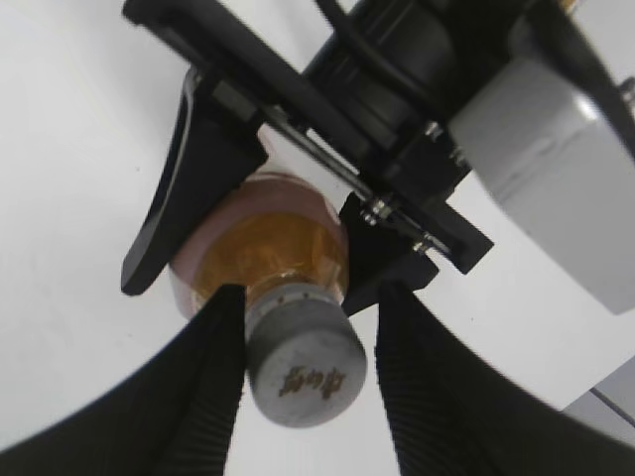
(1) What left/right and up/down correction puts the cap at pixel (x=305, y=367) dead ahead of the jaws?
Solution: 3 mm to the left and 4 mm down.
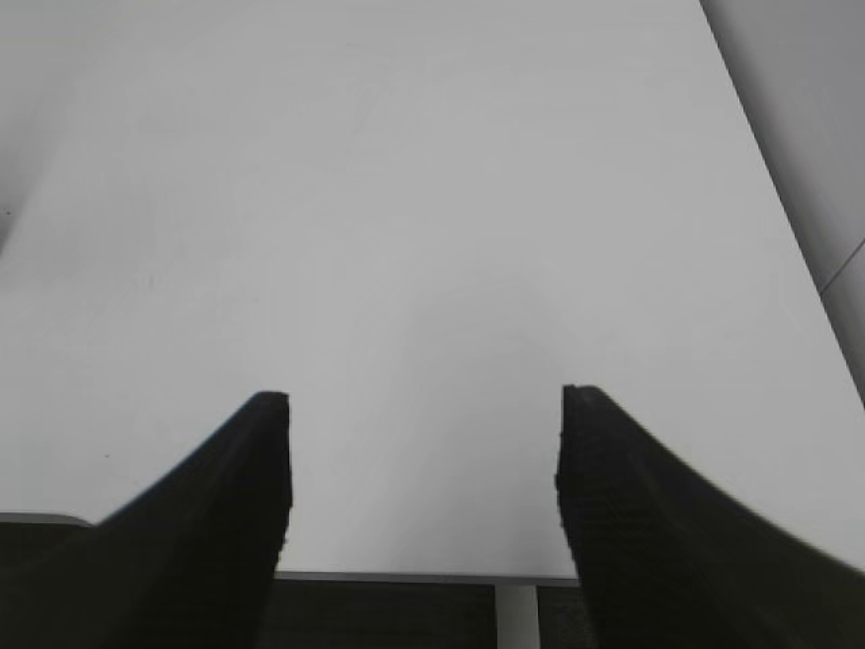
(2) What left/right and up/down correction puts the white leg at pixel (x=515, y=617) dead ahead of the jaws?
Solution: 50 mm to the right and 242 mm down.
